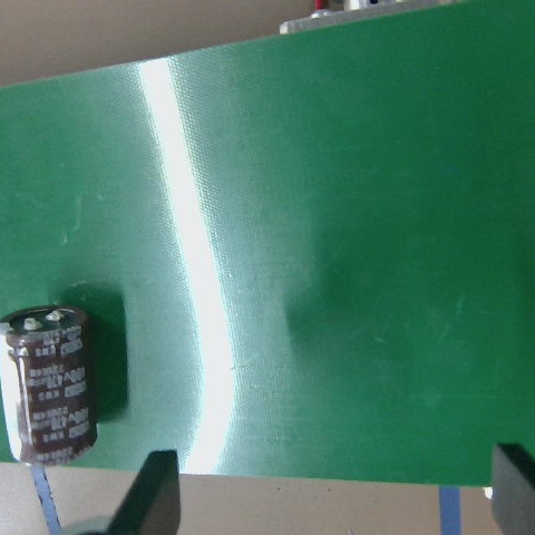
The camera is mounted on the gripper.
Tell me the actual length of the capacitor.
Approximately 2.3 inches
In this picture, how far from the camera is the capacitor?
Approximately 6.9 inches
